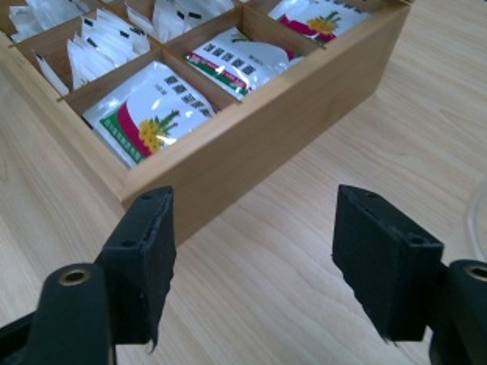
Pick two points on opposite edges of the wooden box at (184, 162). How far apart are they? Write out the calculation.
Actual size ~ 13.0 cm
Edges: (184, 35), (184, 237)
Apparent size = 237 - 35 = 202 px
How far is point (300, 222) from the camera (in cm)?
22.1
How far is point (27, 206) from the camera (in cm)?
23.5
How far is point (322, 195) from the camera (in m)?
0.23
